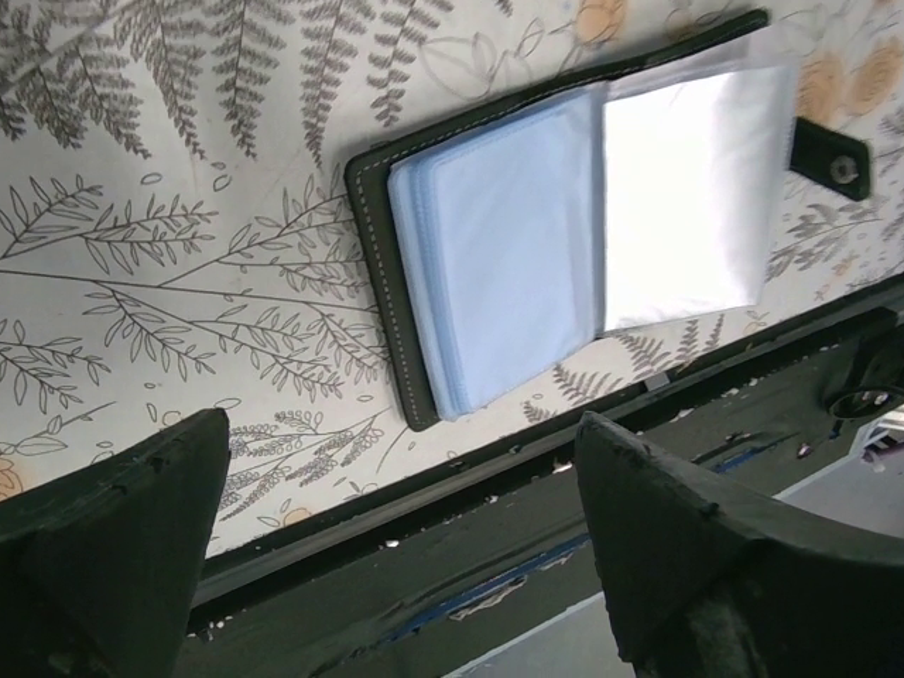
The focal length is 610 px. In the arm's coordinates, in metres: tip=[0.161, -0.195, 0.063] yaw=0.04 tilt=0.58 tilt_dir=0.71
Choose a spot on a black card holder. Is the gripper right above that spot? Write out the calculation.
Black card holder: pixel (828, 156)
Where the gripper would land: (322, 330)
Offset right in the picture ≈ 0.176 m
Offset up in the picture ≈ 0.042 m
Picture right, in the arm's axes = (cos(yaw), sin(yaw)) = (cos(0.04), sin(0.04)) = (0.999, 0.040)
Picture up, in the arm's axes = (-sin(yaw), cos(yaw)) = (-0.040, 0.999)
Move = offset right × picture right + offset up × picture up = 0.176 × (0.999, 0.040) + 0.042 × (-0.040, 0.999) = (0.174, 0.049) m
Target = tip + move = (0.161, -0.195) + (0.174, 0.049) = (0.335, -0.146) m
Length of the move = √(0.174² + 0.049²) = 0.181 m
Lined up (within 0.02 m)? 0.181 ≥ 0.02, so no
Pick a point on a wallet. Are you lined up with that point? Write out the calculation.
Wallet: pixel (567, 212)
Where the gripper would land: (322, 330)
Offset right in the picture ≈ 0.080 m
Offset up in the picture ≈ 0.030 m
Picture right, in the arm's axes = (cos(yaw), sin(yaw)) = (cos(0.04), sin(0.04)) = (0.999, 0.040)
Picture up, in the arm's axes = (-sin(yaw), cos(yaw)) = (-0.040, 0.999)
Move = offset right × picture right + offset up × picture up = 0.080 × (0.999, 0.040) + 0.030 × (-0.040, 0.999) = (0.079, 0.033) m
Target = tip + move = (0.161, -0.195) + (0.079, 0.033) = (0.240, -0.162) m
Length of the move = √(0.079² + 0.033²) = 0.086 m
Lined up (within 0.02 m)? 0.086 ≥ 0.02, so no
